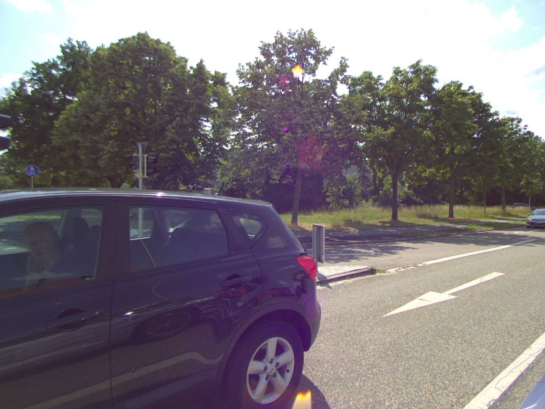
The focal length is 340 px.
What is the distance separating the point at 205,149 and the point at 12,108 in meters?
22.7

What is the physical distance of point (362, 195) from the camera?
55086 millimetres

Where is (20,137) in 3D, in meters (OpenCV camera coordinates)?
(-21.05, -5.42, 29.31)

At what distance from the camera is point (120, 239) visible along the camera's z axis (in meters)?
3.18

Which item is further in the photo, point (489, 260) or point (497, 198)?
point (497, 198)

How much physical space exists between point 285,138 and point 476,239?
10.8 m

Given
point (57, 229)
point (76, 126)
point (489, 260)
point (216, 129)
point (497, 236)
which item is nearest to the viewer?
point (57, 229)

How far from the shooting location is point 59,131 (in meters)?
20.5

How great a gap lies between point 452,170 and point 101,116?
33060 mm

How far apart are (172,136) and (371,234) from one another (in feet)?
37.7

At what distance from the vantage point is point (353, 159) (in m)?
18.8

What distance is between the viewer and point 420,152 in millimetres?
25386

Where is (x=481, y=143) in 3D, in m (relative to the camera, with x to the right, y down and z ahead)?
(19.69, -5.54, 30.99)

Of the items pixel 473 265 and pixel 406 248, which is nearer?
pixel 473 265

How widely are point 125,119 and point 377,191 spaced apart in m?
41.2

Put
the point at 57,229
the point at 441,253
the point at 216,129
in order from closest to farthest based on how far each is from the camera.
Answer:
the point at 57,229 → the point at 441,253 → the point at 216,129

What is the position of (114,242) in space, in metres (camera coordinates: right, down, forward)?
(-1.45, 0.34, 3.19)

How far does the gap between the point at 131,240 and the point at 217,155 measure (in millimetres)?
18955

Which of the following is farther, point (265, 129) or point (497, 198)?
point (497, 198)

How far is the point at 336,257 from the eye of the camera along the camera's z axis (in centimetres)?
975

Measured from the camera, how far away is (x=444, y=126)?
2462 cm

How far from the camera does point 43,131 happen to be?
29.0 m

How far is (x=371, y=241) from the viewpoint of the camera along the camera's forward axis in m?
14.2
